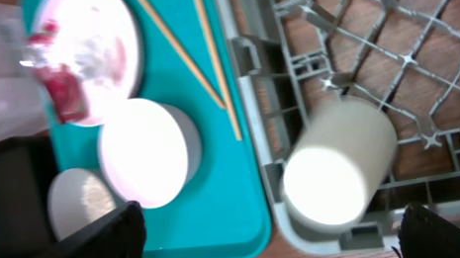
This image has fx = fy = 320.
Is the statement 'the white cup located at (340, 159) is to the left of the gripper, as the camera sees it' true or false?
false
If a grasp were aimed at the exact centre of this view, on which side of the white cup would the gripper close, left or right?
left
